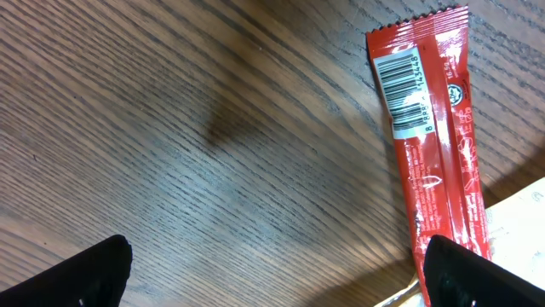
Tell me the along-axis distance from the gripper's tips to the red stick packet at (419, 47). 3.9 centimeters
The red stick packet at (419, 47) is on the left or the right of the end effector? right
